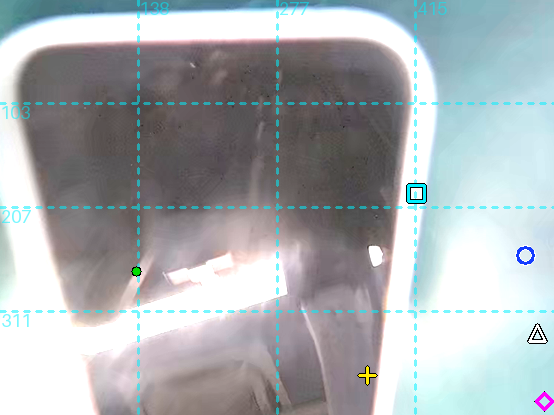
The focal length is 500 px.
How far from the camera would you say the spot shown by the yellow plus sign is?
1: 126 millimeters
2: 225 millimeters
1
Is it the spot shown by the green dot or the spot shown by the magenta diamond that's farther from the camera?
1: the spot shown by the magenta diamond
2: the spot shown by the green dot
1
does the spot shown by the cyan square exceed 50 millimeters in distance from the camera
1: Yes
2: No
1
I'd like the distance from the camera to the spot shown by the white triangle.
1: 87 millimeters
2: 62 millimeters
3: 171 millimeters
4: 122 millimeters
4
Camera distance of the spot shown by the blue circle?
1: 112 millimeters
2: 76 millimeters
1
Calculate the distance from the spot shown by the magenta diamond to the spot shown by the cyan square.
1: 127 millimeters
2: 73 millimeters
2
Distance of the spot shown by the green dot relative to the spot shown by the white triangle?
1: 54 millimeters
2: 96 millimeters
2
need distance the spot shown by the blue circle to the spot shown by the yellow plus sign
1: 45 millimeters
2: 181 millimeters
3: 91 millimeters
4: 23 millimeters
1
